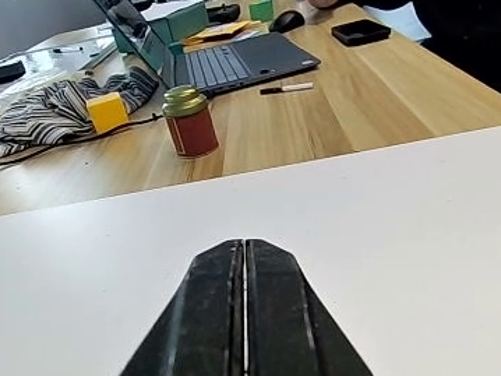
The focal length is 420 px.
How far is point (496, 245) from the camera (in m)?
0.261
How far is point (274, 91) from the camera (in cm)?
62.4
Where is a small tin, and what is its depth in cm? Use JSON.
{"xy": [187, 106], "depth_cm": 47.4}
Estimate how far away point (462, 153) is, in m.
0.358
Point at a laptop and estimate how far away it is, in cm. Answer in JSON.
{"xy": [226, 67], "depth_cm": 76.3}
